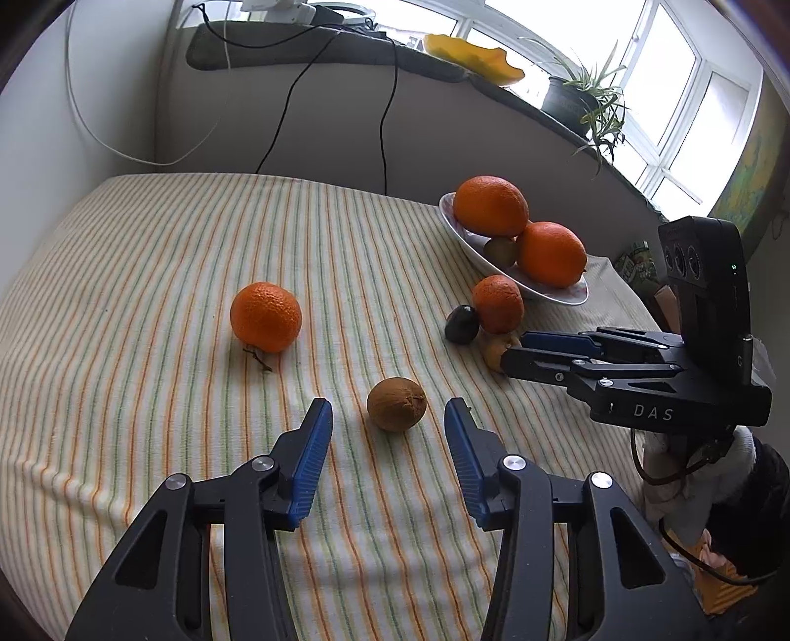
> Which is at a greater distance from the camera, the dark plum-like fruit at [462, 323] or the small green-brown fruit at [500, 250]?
Farther: the small green-brown fruit
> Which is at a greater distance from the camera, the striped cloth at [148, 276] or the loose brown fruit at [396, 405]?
Farther: the striped cloth
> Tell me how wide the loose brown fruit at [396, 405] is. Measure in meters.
It's about 0.027 m across.
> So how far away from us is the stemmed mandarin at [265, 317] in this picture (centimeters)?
It's roughly 13.0 cm from the lens.
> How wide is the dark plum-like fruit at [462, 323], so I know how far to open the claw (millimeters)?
Looks like 22 mm.
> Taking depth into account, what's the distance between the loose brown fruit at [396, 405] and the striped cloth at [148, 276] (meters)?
roughly 0.172 m
